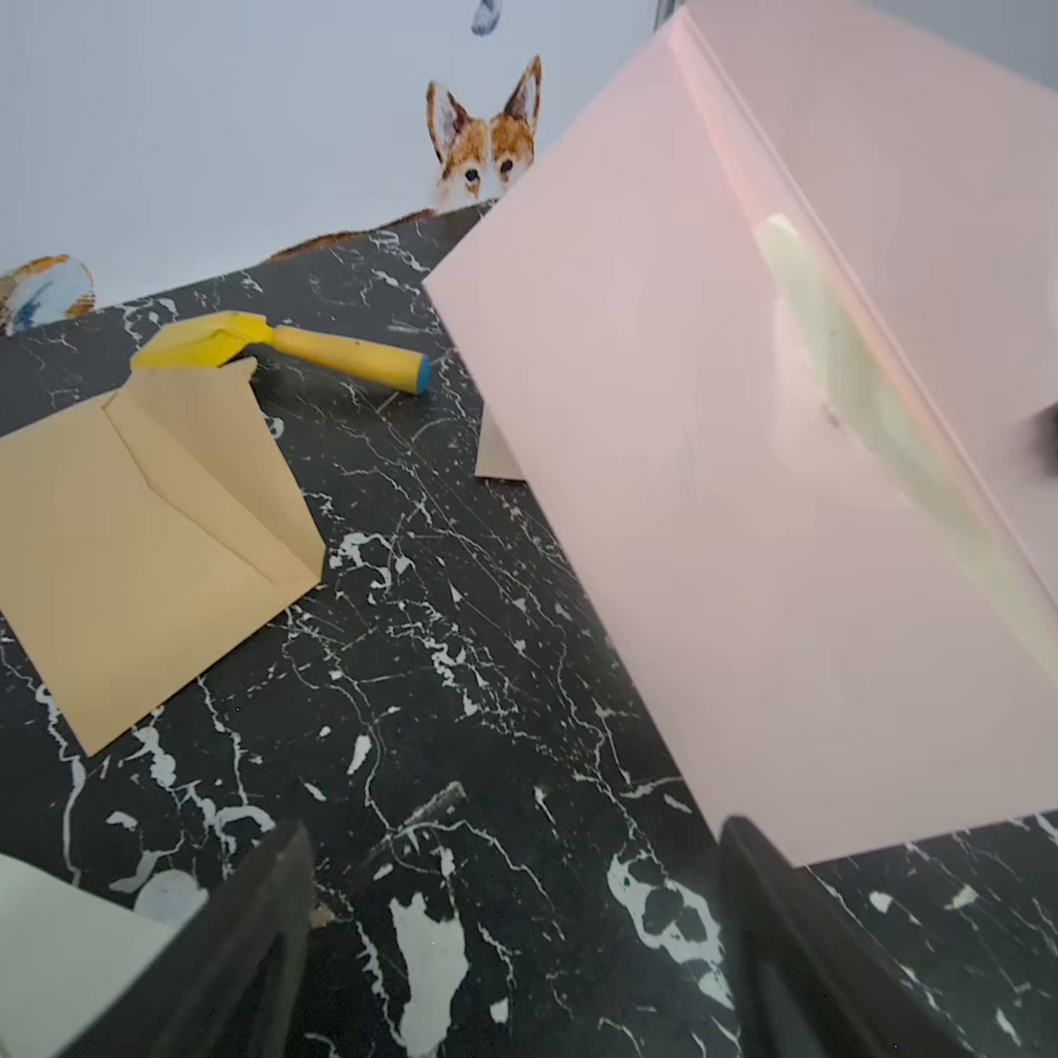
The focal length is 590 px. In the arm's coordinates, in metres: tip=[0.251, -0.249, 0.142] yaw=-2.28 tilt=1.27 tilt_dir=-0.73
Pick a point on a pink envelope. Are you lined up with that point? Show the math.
Pink envelope: at (694, 512)
Going straight down, the gripper lands at: (489, 1007)
Error right in the picture ~ 0.050 m
Error up in the picture ~ 0.085 m
Picture right, in the arm's axes = (cos(yaw), sin(yaw)) = (cos(-2.28), sin(-2.28)) = (-0.651, -0.759)
Picture up, in the arm's axes = (-sin(yaw), cos(yaw)) = (0.759, -0.651)
Move = error right * picture right + error up * picture up = 0.050 * (-0.651, -0.759) + 0.085 * (0.759, -0.651) = (0.032, -0.093) m
Target = tip + move = (0.251, -0.249) + (0.032, -0.093) = (0.283, -0.342) m
Length of the move = sqrt(0.032**2 + (-0.093)**2) = 0.098 m
Lined up (within 0.02 m)? 0.098 >= 0.02, so no
